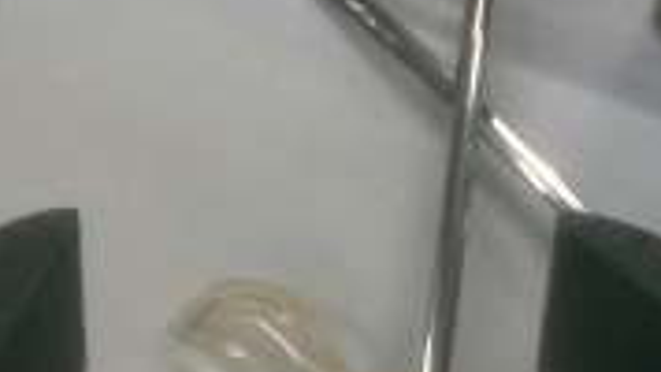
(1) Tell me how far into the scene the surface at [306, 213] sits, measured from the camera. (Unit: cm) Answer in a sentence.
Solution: The range from the camera to the surface at [306, 213] is 20 centimeters.
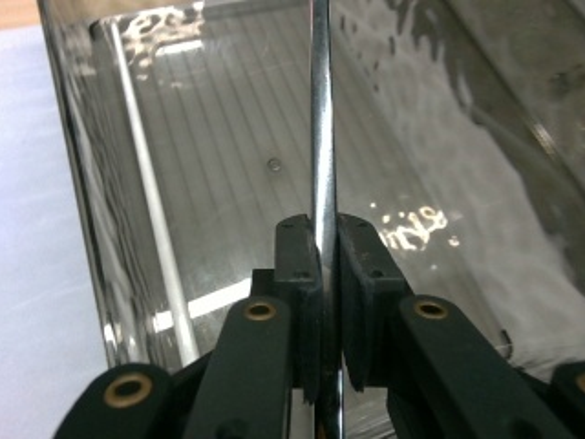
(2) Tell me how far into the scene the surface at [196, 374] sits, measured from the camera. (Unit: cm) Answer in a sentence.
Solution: The range from the camera to the surface at [196, 374] is 7 centimeters.
